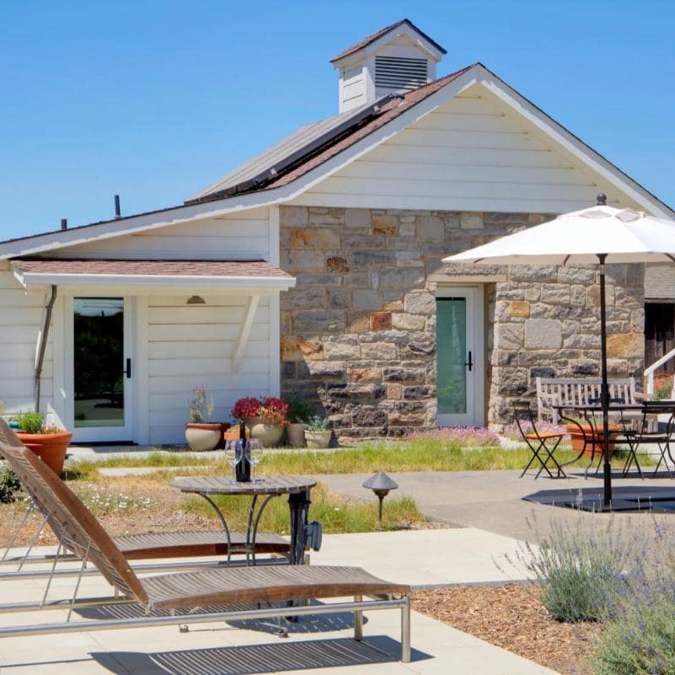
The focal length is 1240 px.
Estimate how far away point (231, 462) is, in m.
7.04
